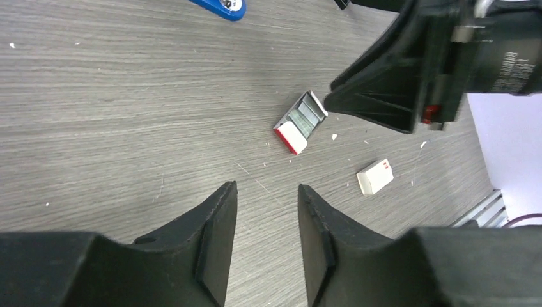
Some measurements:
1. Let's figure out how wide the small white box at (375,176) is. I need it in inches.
To grasp the small white box at (375,176), the gripper must open about 1.4 inches.
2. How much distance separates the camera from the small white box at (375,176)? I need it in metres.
Measured from the camera, the small white box at (375,176) is 0.359 metres away.
